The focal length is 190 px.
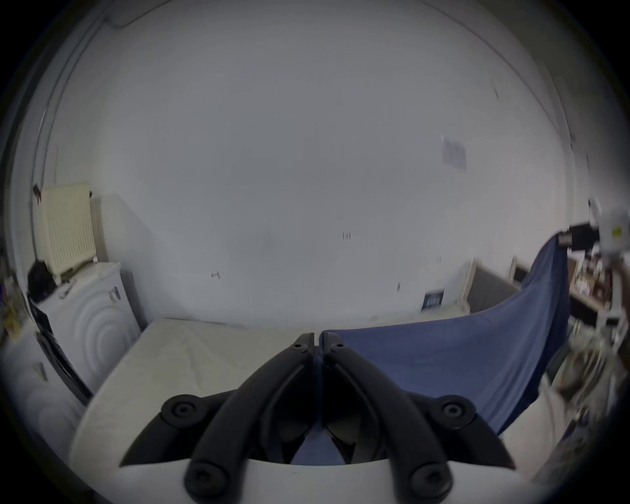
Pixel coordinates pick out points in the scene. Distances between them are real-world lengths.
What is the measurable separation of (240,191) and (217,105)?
471mm

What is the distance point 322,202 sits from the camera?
2.693 ft

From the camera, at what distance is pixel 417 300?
1026mm

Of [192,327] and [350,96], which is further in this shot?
[192,327]

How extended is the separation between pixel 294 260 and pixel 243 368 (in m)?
0.531

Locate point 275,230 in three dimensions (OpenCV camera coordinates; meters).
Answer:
(-0.181, -0.102, 0.833)

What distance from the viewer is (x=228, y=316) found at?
926 millimetres

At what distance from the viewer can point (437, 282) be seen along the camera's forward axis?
1.012m

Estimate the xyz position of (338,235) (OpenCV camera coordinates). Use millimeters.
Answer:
(109, -82, 868)

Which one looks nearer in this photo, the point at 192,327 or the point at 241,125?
the point at 241,125

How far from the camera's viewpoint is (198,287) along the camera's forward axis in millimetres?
868

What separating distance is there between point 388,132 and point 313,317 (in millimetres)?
1034

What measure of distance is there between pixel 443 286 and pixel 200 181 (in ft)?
4.963

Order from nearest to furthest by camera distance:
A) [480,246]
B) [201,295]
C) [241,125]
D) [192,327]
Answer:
[241,125] → [192,327] → [201,295] → [480,246]

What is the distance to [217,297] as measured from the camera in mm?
891

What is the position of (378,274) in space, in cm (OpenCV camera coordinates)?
(32.9, 11.5, 94.5)

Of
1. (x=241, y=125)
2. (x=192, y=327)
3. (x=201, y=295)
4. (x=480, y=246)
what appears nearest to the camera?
(x=241, y=125)

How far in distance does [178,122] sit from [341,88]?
2.711ft

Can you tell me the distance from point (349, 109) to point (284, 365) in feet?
3.212

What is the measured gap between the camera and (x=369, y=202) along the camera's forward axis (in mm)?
841

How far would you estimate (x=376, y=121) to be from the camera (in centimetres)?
73.3

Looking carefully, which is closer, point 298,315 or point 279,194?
point 279,194

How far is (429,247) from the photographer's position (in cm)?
93.9
